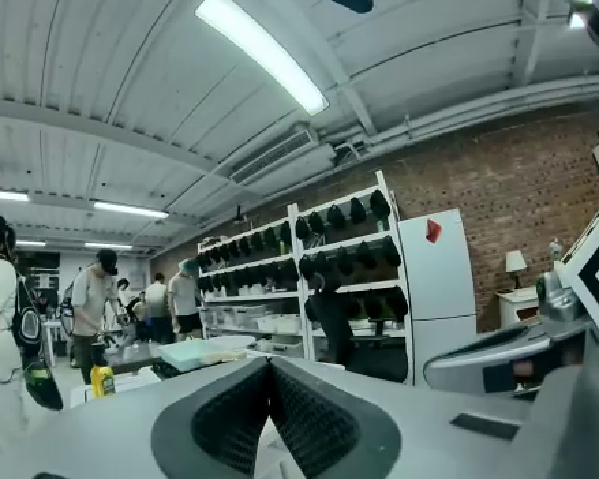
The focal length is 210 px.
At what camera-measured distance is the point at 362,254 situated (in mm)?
1877

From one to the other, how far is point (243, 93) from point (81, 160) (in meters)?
2.37

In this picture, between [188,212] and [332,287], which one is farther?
[188,212]

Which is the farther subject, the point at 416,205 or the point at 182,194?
the point at 182,194

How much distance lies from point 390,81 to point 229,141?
1.99 meters

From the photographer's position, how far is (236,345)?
1.49 m

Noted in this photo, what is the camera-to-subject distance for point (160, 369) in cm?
45.8

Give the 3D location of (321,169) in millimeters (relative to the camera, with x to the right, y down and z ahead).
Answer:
(320, -983, 2889)

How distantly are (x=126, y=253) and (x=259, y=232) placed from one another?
14.155 feet

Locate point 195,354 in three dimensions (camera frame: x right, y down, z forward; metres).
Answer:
(-0.288, 0.328, 0.486)

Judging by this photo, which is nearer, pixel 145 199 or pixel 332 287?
pixel 332 287

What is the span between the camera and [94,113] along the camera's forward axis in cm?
133.3

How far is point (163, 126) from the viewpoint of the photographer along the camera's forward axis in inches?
74.35

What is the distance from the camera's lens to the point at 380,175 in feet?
6.29

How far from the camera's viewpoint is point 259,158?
2589 millimetres

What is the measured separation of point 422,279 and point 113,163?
153.82 inches

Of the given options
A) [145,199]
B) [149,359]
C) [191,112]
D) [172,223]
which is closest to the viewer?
[149,359]

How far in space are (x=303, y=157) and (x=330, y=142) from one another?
15.12 inches

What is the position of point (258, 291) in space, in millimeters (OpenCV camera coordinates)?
(-530, 684, 2611)

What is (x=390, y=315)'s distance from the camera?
1757 millimetres

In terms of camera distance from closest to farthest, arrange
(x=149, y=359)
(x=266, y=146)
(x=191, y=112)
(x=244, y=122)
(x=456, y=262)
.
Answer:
(x=149, y=359) < (x=456, y=262) < (x=191, y=112) < (x=244, y=122) < (x=266, y=146)

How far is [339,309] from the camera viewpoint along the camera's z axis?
1.77 meters

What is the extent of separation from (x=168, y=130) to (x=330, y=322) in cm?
264.9
